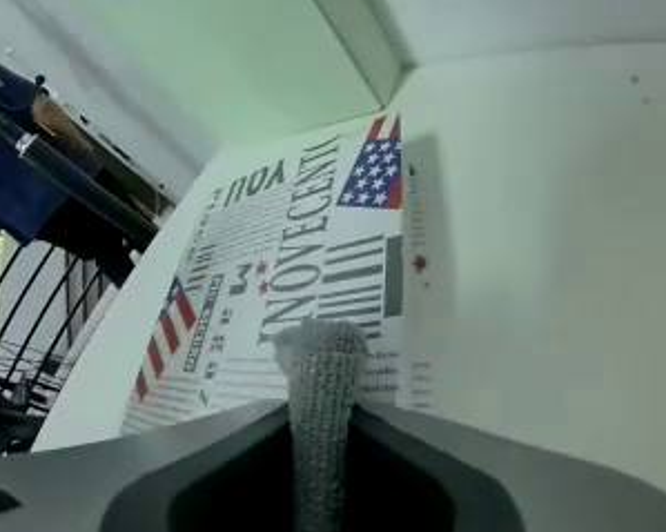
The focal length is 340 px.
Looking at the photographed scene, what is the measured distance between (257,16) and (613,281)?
0.884ft

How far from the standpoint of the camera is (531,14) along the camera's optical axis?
17.7 centimetres

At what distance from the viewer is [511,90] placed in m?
0.194

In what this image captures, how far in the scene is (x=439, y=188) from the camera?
18.8cm

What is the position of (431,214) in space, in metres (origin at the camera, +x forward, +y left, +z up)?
(0.182, -0.054, 0.028)

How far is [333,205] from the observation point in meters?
0.176

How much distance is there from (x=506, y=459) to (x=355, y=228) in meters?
0.113

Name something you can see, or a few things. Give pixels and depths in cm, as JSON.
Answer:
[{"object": "book", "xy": [275, 277], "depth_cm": 17.2}]

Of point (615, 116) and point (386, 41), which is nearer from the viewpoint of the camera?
point (615, 116)

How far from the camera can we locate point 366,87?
0.244 m

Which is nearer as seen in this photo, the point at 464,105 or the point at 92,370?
the point at 464,105

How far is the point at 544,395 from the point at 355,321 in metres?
0.076

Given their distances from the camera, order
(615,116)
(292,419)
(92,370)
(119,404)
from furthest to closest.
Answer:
1. (92,370)
2. (119,404)
3. (615,116)
4. (292,419)

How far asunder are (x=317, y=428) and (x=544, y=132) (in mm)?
187

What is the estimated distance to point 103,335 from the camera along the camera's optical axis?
1.094ft

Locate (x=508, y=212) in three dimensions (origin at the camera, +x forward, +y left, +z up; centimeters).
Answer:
(15.5, -8.7, 2.5)

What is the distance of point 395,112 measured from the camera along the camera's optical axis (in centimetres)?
25.0

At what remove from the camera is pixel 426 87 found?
245 mm
